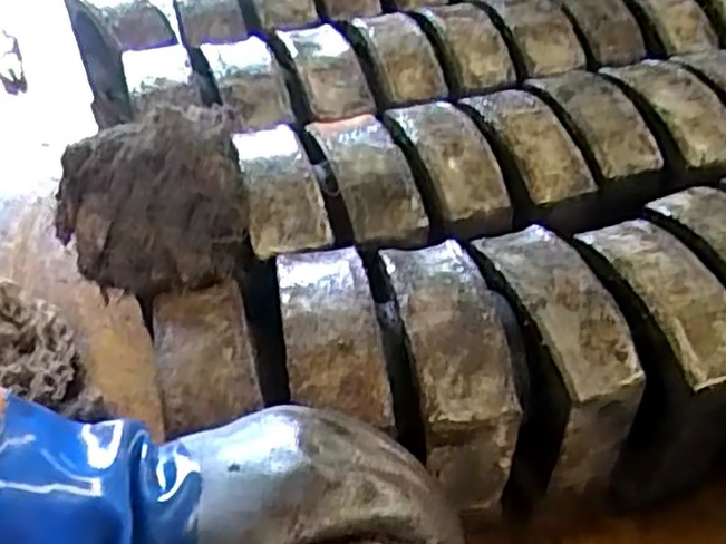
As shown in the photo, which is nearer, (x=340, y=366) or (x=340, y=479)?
(x=340, y=479)

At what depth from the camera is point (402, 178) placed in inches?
23.74

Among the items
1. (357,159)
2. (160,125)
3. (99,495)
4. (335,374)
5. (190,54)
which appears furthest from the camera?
(190,54)

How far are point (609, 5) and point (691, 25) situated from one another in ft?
0.267

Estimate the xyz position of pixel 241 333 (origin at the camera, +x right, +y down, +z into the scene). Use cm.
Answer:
(-7.8, 4.0, 51.2)

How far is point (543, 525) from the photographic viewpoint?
60.8 cm

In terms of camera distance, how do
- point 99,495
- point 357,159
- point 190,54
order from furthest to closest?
point 190,54, point 357,159, point 99,495

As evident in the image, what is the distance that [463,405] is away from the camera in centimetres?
48.5

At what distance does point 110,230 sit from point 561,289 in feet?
1.009

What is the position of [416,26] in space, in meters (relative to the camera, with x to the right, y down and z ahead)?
(0.049, -0.224, 0.721)

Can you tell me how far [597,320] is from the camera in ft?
1.673

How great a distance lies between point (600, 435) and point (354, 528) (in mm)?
252

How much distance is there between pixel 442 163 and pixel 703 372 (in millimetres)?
248

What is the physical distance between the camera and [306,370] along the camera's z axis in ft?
1.619

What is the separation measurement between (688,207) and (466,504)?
0.273 m

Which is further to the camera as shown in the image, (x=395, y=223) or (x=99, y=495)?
(x=395, y=223)

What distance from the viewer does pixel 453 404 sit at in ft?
1.589

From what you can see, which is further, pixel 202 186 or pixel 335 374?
pixel 202 186

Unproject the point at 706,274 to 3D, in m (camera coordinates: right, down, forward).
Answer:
(0.231, 0.002, 0.521)

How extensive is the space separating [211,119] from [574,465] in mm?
358

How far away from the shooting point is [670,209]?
57.9 centimetres

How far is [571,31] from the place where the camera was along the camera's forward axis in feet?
2.425

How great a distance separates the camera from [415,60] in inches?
27.13
